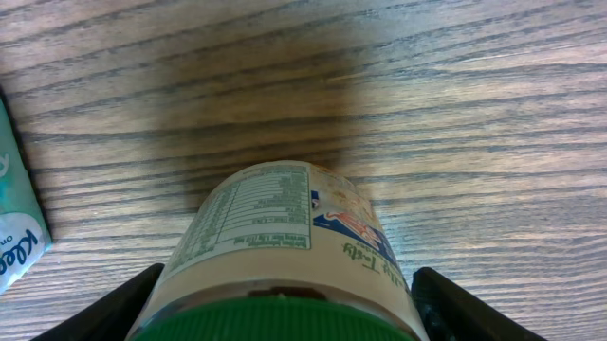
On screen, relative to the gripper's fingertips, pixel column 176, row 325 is lower.
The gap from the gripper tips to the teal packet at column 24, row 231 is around 9.3 centimetres.
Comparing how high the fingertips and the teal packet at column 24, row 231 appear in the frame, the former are lower.
